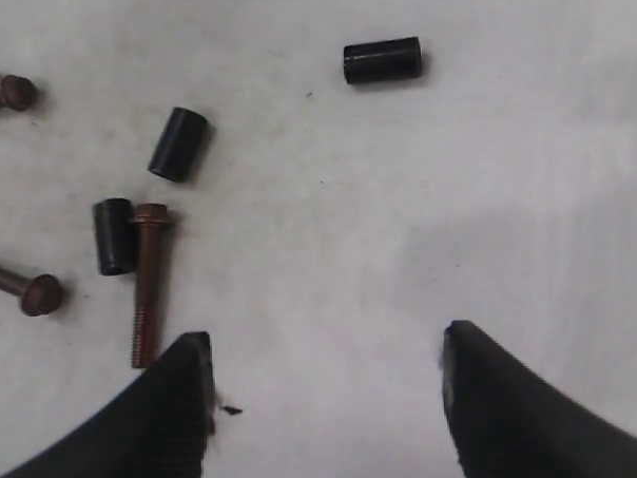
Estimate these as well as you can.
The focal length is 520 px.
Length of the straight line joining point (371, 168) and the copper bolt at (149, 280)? ~11.2 cm
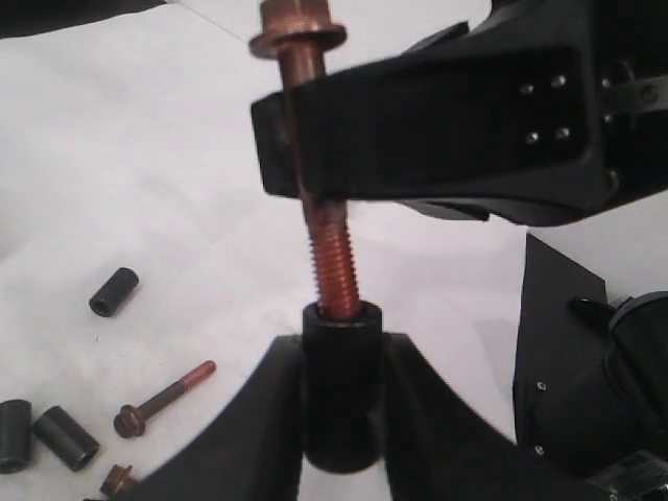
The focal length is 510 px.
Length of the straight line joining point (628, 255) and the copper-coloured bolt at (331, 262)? ~69.4 cm
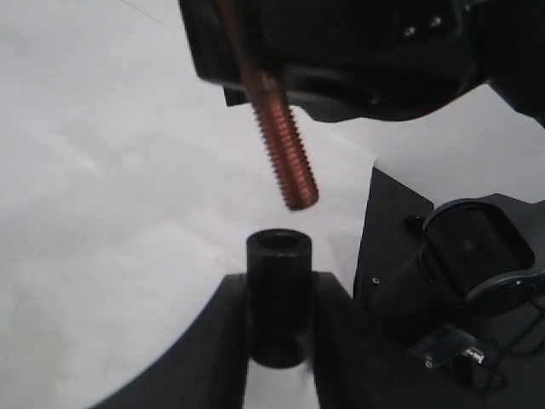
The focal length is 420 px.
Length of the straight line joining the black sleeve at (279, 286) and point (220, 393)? ~3.8 cm
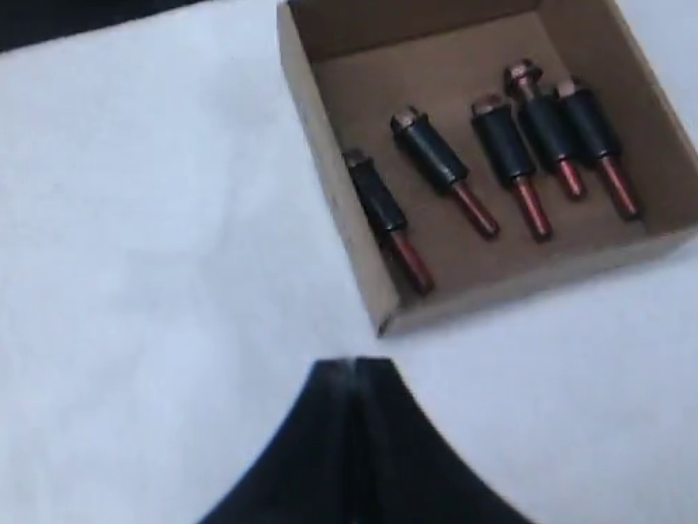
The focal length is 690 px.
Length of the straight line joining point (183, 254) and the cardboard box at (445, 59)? ~16.5 cm
